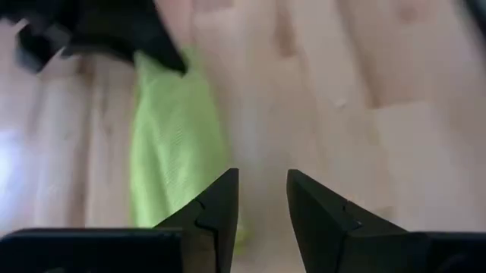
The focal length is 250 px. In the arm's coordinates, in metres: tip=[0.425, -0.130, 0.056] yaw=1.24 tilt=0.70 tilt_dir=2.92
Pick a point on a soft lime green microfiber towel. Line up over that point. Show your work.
Soft lime green microfiber towel: at (179, 158)
Where the gripper would land: (269, 198)
Error right in the image ≈ -0.061 m
Error up in the image ≈ 0.026 m
Image right, in the arm's axes = (cos(yaw), sin(yaw)) = (cos(1.24), sin(1.24)) = (0.325, 0.946)
Image up, in the arm's axes = (-sin(yaw), cos(yaw)) = (-0.946, 0.325)
Move = error right × image right + error up × image up = -0.061 × (0.325, 0.946) + 0.026 × (-0.946, 0.325) = (-0.044, -0.049) m
Target = tip + move = (0.425, -0.130) + (-0.044, -0.049) = (0.381, -0.179) m
Distance to move = √((-0.044)² + (-0.049)²) = 0.066 m
Already lined up (within 0.02 m)? 0.066 ≥ 0.02, so no
